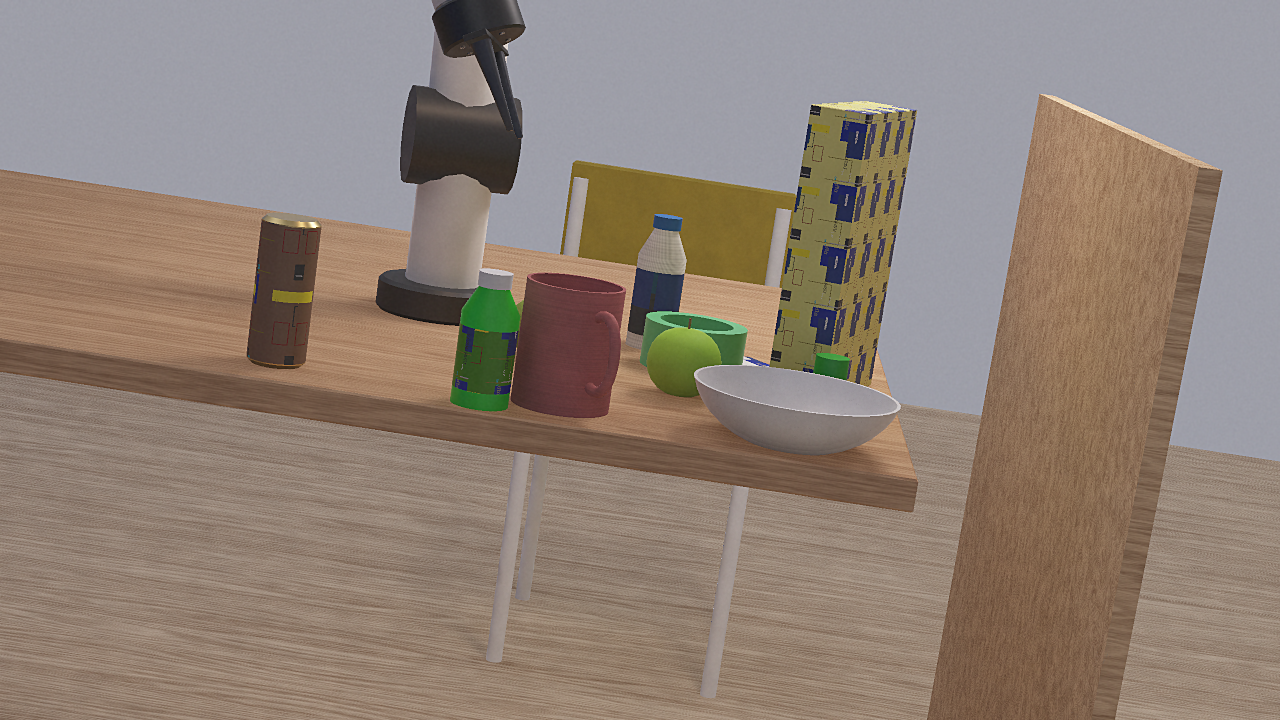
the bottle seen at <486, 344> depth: 1.87 m.
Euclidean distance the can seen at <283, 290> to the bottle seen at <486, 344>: 0.19 m.
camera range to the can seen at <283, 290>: 1.91 m.
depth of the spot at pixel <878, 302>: 2.22 m.
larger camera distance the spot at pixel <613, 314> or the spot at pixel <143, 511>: The spot at pixel <143, 511>.
